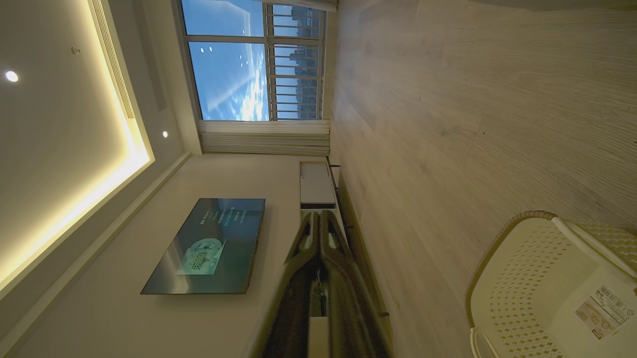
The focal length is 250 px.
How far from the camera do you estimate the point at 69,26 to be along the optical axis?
2465 mm

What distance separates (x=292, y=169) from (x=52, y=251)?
256.1 cm

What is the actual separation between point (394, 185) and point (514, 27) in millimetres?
881

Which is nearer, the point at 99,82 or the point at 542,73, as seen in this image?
the point at 542,73

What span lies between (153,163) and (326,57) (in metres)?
2.933

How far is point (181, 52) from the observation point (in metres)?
3.660

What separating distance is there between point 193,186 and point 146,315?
1813mm

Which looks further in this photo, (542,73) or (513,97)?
(513,97)

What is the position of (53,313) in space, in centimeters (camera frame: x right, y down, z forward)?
(-185.3, 94.0, 163.4)

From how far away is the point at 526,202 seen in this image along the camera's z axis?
54.9cm

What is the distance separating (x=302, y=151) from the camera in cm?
410.1

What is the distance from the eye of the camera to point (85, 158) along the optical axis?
2.644 m

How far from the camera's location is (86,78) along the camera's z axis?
8.880ft

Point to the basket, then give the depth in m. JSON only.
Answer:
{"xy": [522, 268], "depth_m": 0.469}

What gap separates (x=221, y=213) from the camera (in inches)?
98.02

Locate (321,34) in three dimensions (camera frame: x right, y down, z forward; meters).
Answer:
(0.045, -2.196, 3.721)

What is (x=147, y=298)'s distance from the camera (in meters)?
1.767

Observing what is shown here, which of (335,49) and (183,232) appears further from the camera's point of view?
(335,49)
